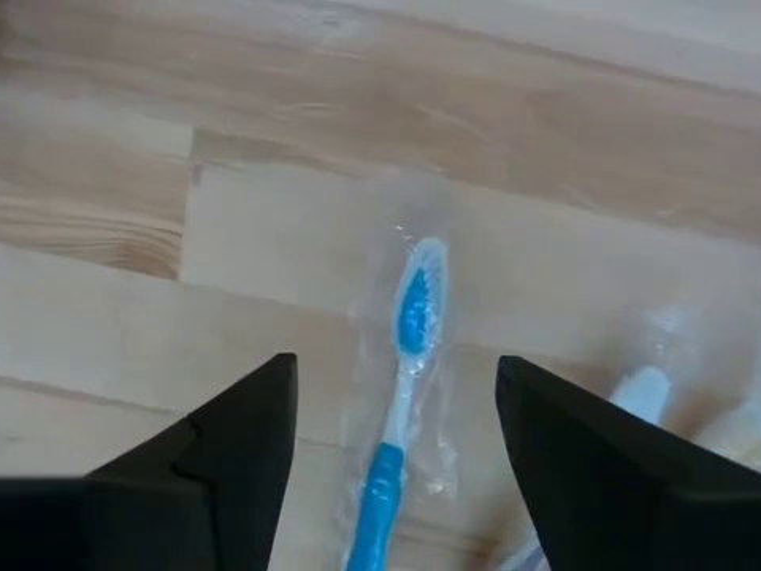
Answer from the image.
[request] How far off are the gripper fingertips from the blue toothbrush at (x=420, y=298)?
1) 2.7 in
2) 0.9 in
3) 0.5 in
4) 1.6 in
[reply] 4
